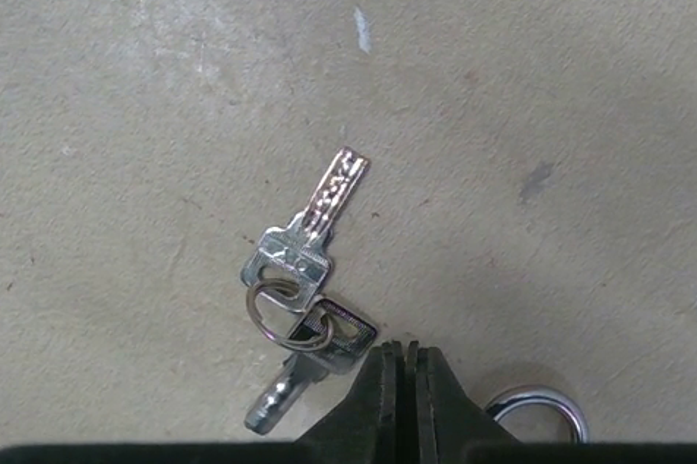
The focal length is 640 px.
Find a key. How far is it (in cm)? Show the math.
Position in the image: (290, 252)
Endpoints: (270, 299), (351, 149)
Size in pixels = √((351 − 270)² + (299 − 149)²) = 170 px
Actual size ≈ 4.1 cm
Depth = focal length × actual size / size in pixels = 640 × 4.1 / 170 = 15.4 cm
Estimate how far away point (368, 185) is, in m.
0.150
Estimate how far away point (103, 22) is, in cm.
14.0
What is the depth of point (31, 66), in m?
0.141
